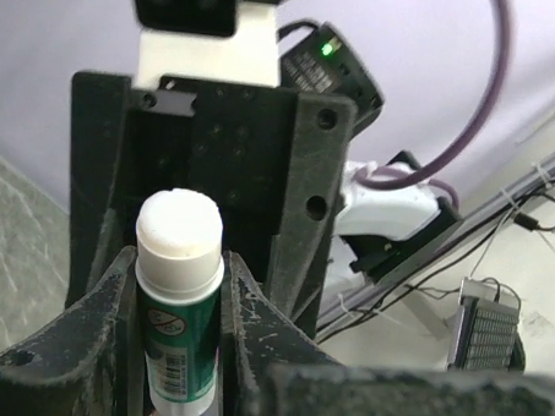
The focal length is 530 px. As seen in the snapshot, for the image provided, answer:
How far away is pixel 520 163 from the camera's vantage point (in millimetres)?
880

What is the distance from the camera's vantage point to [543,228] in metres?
0.721

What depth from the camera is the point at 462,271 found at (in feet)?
2.940

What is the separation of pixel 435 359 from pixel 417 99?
63.5 centimetres

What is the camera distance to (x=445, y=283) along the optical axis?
920 mm

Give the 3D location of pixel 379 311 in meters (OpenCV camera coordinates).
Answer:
(0.165, 0.172, 0.910)

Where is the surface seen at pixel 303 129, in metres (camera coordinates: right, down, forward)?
(0.009, -0.029, 0.195)

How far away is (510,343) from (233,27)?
0.934m

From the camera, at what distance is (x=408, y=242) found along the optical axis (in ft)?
1.826

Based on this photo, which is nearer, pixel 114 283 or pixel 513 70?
pixel 114 283

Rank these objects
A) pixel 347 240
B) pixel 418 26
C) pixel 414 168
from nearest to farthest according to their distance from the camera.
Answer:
pixel 414 168 → pixel 347 240 → pixel 418 26

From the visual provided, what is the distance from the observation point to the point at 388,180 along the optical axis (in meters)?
0.486

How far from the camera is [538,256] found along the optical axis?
3.676 feet

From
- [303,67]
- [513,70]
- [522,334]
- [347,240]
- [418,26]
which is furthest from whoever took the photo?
[522,334]

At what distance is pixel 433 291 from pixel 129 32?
0.645 metres

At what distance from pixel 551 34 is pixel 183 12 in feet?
2.476

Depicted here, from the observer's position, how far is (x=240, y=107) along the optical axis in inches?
7.99

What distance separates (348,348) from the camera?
1.156 m

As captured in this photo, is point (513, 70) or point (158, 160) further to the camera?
point (513, 70)

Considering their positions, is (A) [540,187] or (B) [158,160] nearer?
(B) [158,160]

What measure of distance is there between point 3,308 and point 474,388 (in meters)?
0.657

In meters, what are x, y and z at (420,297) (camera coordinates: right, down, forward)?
(0.243, 0.155, 0.953)

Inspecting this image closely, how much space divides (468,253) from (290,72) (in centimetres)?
66.1
